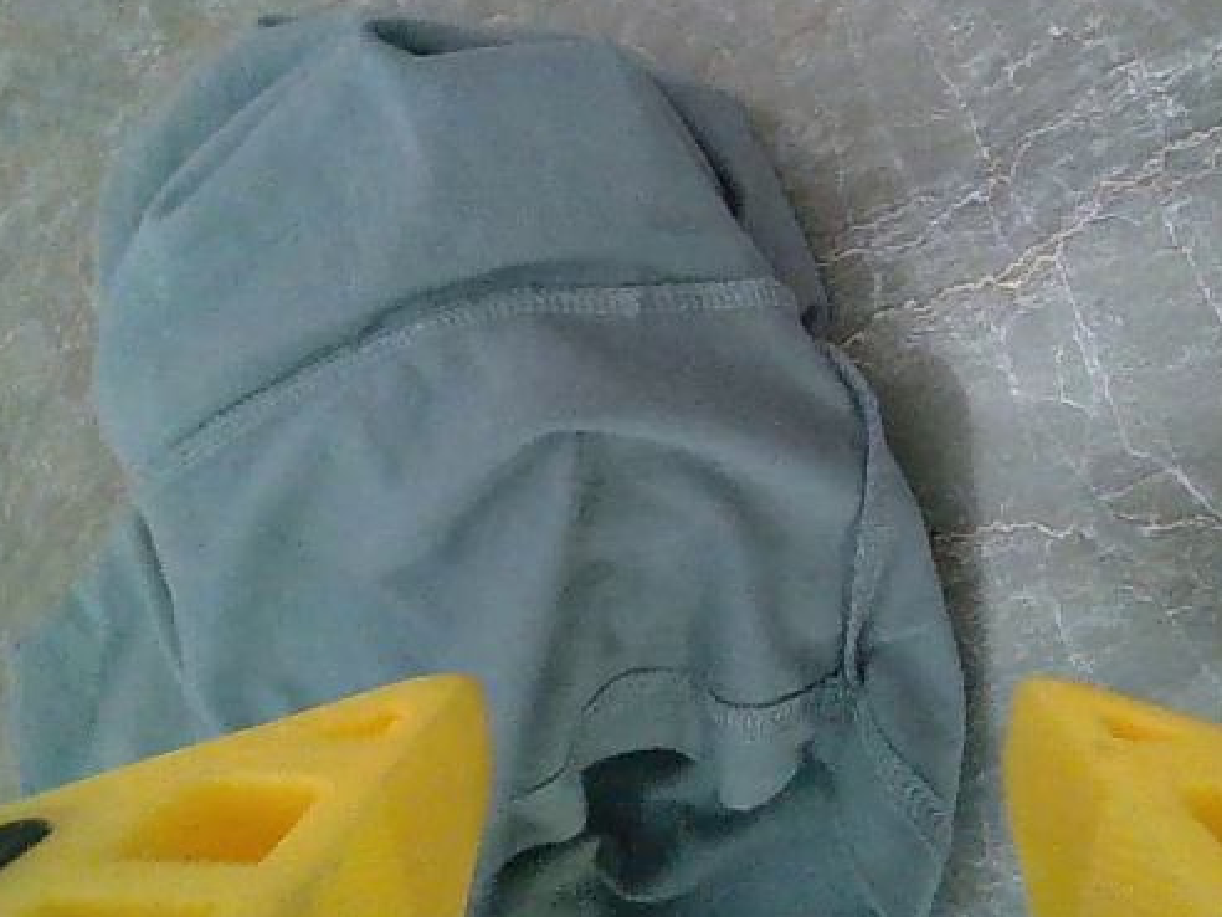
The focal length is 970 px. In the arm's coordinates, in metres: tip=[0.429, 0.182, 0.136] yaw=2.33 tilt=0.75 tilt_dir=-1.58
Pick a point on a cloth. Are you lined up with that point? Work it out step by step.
Cloth: at (473, 391)
Going straight down, the gripper lands at: (1081, 557)
Gap right in the picture ≈ -0.082 m
Gap up in the picture ≈ 0.033 m
Picture right, in the arm's axes = (cos(yaw), sin(yaw)) = (cos(2.33), sin(2.33)) = (-0.688, 0.725)
Picture up, in the arm's axes = (-sin(yaw), cos(yaw)) = (-0.725, -0.688)
Move = gap right × picture right + gap up × picture up = -0.082 × (-0.688, 0.725) + 0.033 × (-0.725, -0.688) = (0.032, -0.082) m
New position = tip + move = (0.429, 0.182) + (0.032, -0.082) = (0.461, 0.100) m
Length of the move = √(0.032² + (-0.082)²) = 0.088 m
Lined up (within 0.02 m)? 0.088 ≥ 0.02, so no
